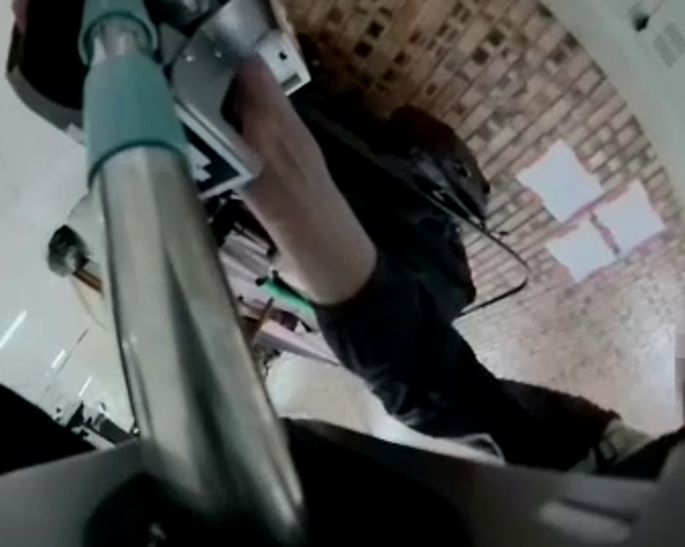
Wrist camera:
[request] If I'm looking through this camera, how far away is the spot at (482, 253) in mm? Use a full sentence.
[reply] Looking through the camera, the spot at (482, 253) is about 1249 millimeters away.
[request] Is there a brick wall in view? Yes or no?
[reply] yes
